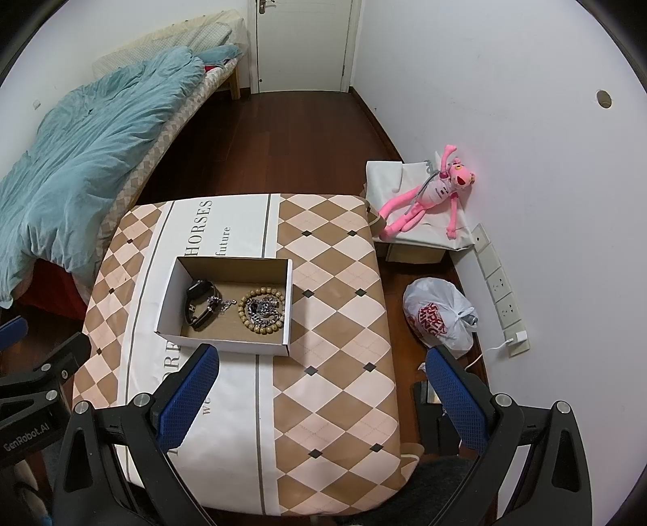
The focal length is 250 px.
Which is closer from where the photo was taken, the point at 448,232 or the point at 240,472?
the point at 240,472

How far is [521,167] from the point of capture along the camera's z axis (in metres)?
0.48

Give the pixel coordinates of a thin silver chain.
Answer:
(225, 304)

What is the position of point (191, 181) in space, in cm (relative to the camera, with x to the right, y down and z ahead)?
(-71.0, -51.5, 116.3)

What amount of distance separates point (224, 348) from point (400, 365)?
644 mm

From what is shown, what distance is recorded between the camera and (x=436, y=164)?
0.85m

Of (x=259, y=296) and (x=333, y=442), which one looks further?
(x=259, y=296)

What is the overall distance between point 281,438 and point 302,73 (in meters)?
2.54

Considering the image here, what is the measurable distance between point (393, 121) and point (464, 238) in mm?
930

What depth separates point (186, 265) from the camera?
34.4 centimetres

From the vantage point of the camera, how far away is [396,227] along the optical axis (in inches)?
30.85

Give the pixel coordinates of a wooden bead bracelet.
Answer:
(262, 310)

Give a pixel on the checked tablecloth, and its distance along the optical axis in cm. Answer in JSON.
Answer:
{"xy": [344, 324], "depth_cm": 37.0}

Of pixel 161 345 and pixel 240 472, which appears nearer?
pixel 240 472

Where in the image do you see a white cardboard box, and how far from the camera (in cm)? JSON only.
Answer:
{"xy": [170, 300], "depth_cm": 30.8}

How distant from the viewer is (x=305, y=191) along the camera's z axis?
45.66 inches

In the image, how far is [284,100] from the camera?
1771 mm

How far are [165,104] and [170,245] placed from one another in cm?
67.3

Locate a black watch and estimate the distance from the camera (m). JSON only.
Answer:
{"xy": [201, 304], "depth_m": 0.365}

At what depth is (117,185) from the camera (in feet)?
1.54

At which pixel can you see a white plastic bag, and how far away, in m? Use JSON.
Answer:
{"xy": [441, 316], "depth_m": 0.660}

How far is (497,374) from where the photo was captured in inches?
24.33

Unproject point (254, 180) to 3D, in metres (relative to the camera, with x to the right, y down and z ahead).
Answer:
(-0.344, -0.484, 1.180)
